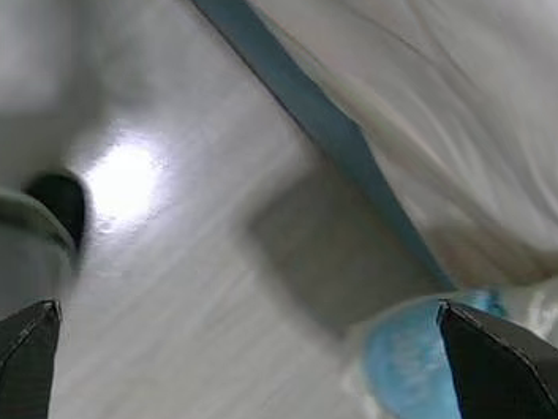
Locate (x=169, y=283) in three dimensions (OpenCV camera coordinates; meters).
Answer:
(-0.108, 0.074, 0.623)

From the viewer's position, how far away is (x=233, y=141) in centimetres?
61.2

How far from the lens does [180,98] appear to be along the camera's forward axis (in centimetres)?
59.4

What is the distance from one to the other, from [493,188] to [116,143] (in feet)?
1.301

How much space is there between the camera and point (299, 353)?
0.677 metres

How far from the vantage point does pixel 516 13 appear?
0.683 ft

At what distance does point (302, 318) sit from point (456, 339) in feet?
1.852

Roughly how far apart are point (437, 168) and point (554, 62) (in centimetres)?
8.9

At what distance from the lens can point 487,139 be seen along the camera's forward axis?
0.255 m

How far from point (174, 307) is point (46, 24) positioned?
29.1 cm

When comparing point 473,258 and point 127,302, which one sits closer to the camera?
point 473,258

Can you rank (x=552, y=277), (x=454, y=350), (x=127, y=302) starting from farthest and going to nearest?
(x=127, y=302), (x=552, y=277), (x=454, y=350)

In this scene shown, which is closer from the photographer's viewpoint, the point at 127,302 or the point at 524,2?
the point at 524,2

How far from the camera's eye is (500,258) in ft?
1.008

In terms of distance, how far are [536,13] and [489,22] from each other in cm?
1.6

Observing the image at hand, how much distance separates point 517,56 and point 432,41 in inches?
1.25

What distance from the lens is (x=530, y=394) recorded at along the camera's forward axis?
8.8 centimetres

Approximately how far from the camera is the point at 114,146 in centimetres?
58.5

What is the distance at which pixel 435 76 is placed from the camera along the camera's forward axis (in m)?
0.254

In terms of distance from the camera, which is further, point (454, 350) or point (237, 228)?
point (237, 228)

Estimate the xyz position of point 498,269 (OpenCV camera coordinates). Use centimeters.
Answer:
(10.1, 2.9, 31.3)

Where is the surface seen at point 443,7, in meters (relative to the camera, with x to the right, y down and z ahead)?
(0.053, -0.067, 0.223)

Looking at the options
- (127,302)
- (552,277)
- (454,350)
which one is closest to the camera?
(454,350)
